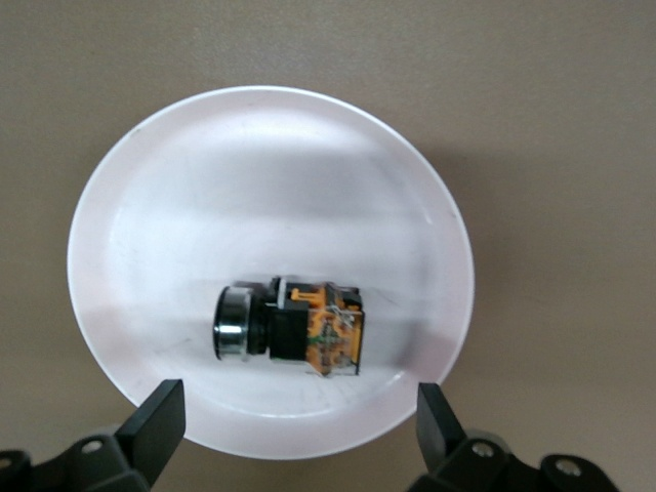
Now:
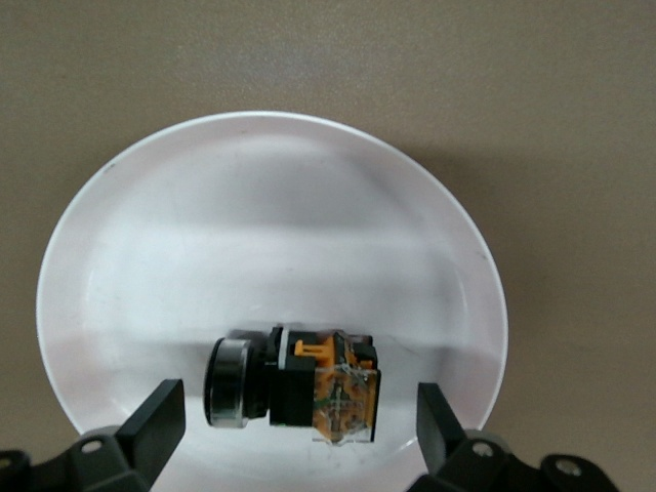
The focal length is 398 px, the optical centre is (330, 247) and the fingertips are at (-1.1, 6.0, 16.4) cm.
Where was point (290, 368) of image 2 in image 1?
[288, 308]
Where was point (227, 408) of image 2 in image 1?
[233, 343]
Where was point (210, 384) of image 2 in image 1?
[219, 323]
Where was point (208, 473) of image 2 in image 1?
[213, 410]
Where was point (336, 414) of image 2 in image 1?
[326, 350]
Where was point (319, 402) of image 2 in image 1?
[311, 339]
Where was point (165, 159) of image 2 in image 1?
[182, 127]
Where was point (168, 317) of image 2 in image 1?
[180, 268]
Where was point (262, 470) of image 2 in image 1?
[261, 407]
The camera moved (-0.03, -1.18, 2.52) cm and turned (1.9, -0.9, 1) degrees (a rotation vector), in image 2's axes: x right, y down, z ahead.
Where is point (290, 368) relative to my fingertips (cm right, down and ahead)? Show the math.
In image 1: (288, 308)
Lens distortion: small
Without the rotation = (288, 308) rotated by (-1.9, 0.9, -1) degrees = (295, 322)
Parallax in y = 322 - 368 = -46 px
Pixels from centre = 322 - 247 = 75 px
Depth = (focal length * move down - pixels from centre * move ahead) / parallax = (398 * (-1.18) - 75 * 2.52) / (-46) = (-469.64 - 189) / (-46) = -658.64 / (-46) = 14.3 cm
Right of the camera = (x - centre x) * depth / focal length = (290 - 330) * 14.3 / 398 = -1.4 cm
Down from the camera = (y - centre y) * depth / focal length = (368 - 247) * 14.3 / 398 = 4.3 cm
Offset = (right, down, depth) - fingertips = (-1.4, 4.3, 14.3) - (-1.1, 6.0, 16.4) = (-0.3, -1.7, -2.1) cm
Between the fingers? no
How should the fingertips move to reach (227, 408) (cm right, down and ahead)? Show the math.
In image 1: (233, 343)
Lens distortion: small
Without the rotation = (233, 343) rotated by (-1.9, 0.9, -1) degrees = (241, 358)
Parallax in y = 358 - 408 = -50 px
Pixels from centre = 358 - 247 = 111 px
Depth = (focal length * move down - pixels from centre * move ahead) / parallax = (398 * (-1.18) - 111 * 2.52) / (-50) = (-469.64 - 279.72) / (-50) = -749.36 / (-50) = 15.0 cm
Right of the camera = (x - centre x) * depth / focal length = (227 - 330) * 15.0 / 398 = -3.9 cm
Down from the camera = (y - centre y) * depth / focal length = (408 - 247) * 15.0 / 398 = 6.1 cm
Offset = (right, down, depth) - fingertips = (-3.9, 6.1, 15.0) - (-1.1, 6.0, 16.4) = (-2.8, 0.1, -1.4) cm
Between the fingers? maybe
